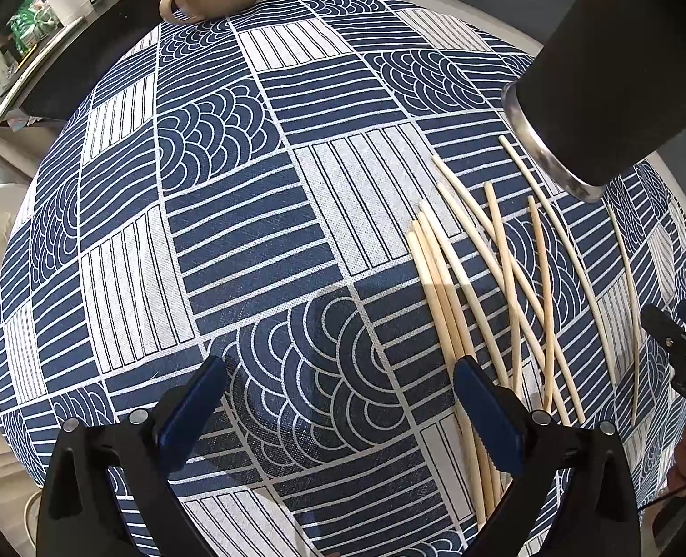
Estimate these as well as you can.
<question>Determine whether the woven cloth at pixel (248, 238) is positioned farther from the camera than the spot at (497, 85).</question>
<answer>No</answer>
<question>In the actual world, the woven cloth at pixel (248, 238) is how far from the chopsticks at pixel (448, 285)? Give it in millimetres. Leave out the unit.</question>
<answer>95</answer>
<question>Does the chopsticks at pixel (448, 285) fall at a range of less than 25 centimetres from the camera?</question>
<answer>Yes</answer>
